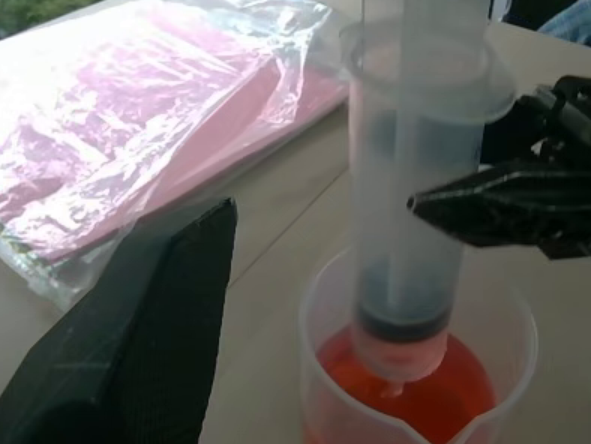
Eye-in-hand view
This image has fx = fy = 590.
What's the 3D distance the spot at 380,200 to the spot at 314,140? Round it.

It's about 32cm.

depth check: the spot at 434,200 vs the spot at 237,140, which is farther

The more distant is the spot at 237,140.

Please compare the spot at 185,431 and the spot at 239,104 and say which is nearer to the camera.

The spot at 185,431, by the look of it.

Range to the spot at 122,86? Round it.

About 54cm.

Depth reading at the spot at 380,200? Round it.

I'd estimate 19cm.

Taking depth into account, what's the distance between the spot at 239,104 and the spot at 185,431? Round it.

45cm

Length of the straight line joining the spot at 122,86 and the spot at 434,200? Round it.

They're about 43cm apart.

is the camera less than 80cm away from the spot at 314,140
(yes/no)

Yes

